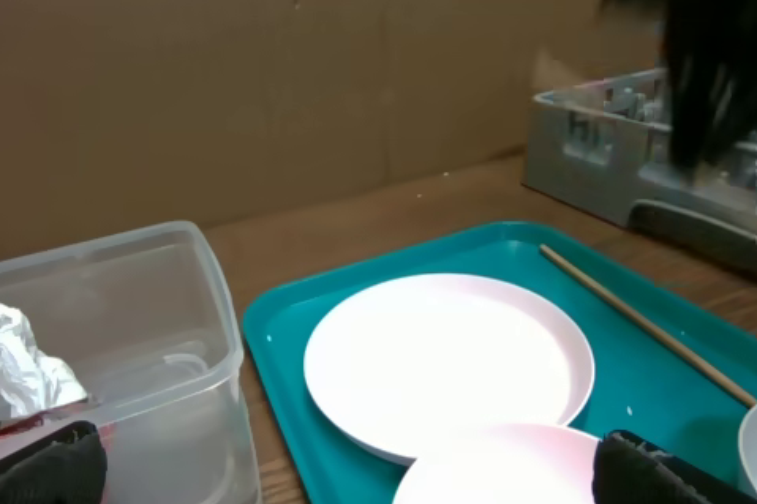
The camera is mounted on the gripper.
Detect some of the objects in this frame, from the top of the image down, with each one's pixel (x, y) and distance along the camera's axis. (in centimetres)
1. wooden chopstick: [696, 361], 33.2 cm
2. white plate: [400, 365], 35.5 cm

